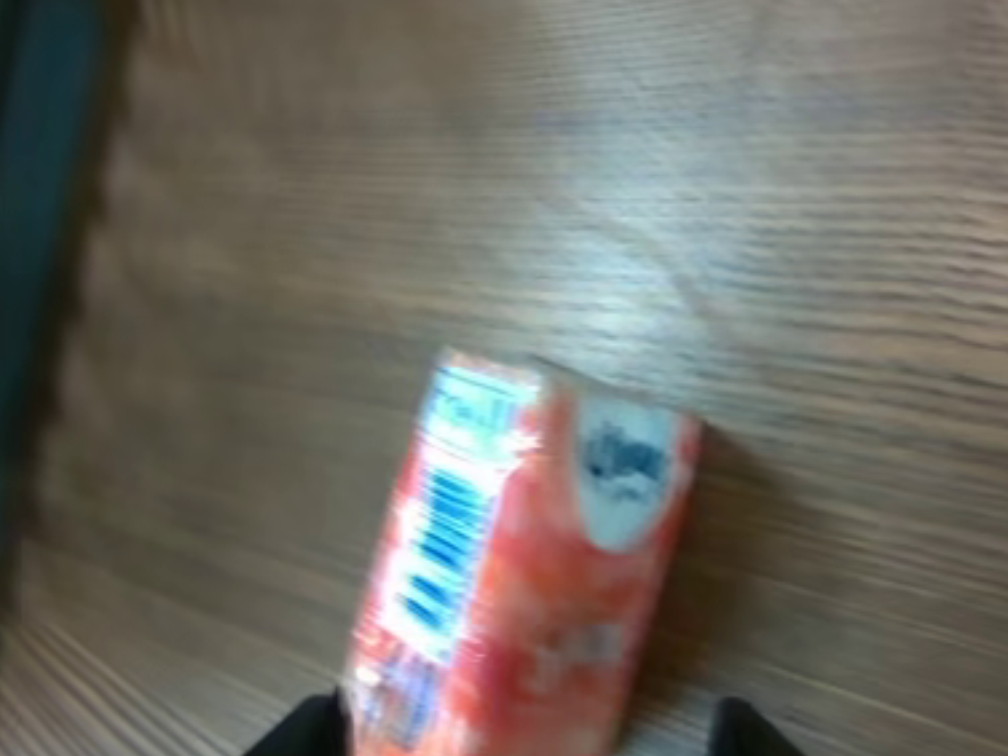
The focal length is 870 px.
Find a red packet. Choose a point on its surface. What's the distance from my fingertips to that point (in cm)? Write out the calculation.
Where the fingertips would meet: pixel (526, 737), depth ~ 9.5 cm
Red packet: pixel (545, 478), depth ~ 13.1 cm
Forward = object depth - fingertip depth = 13.1 - 9.5 = 3.6 cm
Right of the fingertips ~ 0.3 cm
Down from the fingertips ~ -2.6 cm
Distance = sqrt(forward**2 + right**2 + down**2) = sqrt(3.6**2 + 0.3**2 + (-2.6)**2) = 4.5 cm
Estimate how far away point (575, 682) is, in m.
0.147
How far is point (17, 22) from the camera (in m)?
0.298
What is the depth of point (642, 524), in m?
0.148
